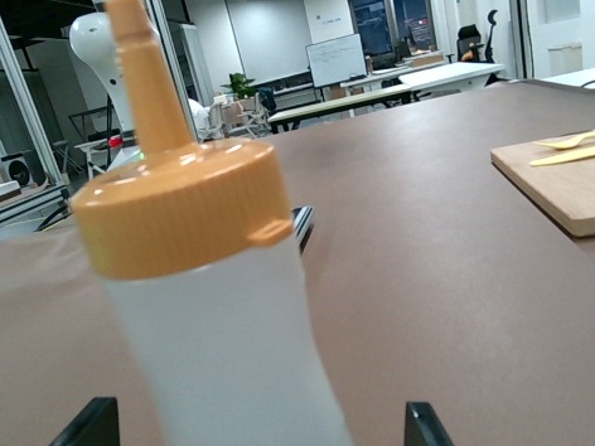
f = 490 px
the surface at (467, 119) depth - 109.1 centimeters
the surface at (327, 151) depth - 111.0 centimeters
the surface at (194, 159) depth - 10.7 centimeters
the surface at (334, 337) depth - 33.5 centimeters
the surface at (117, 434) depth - 15.2 centimeters
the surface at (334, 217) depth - 60.8 centimeters
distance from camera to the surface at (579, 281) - 33.0 centimeters
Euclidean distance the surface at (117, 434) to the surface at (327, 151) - 99.3 centimeters
